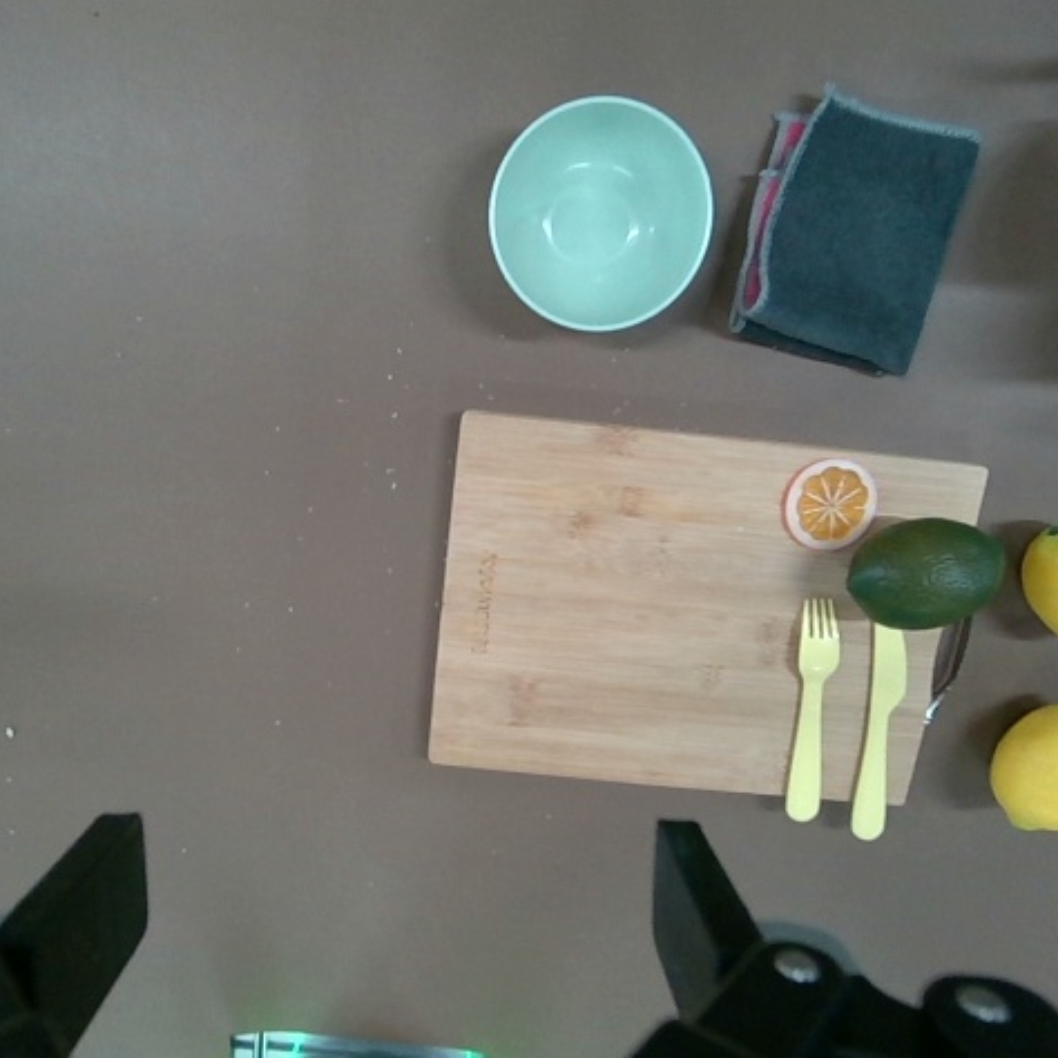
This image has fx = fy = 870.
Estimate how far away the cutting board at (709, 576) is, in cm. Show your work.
Actual span ≈ 23.9 cm
Opposite edges: (688, 788), (724, 437)
Span in pixels = sqrt((724 - 688)^2 + (788 - 437)^2) = 353 px
Depth = focal length * actual span / span in pixels = 870 * 23.9 / 353 = 58.9 cm
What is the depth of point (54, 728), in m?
0.598
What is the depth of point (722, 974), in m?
0.113
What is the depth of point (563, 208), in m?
0.498
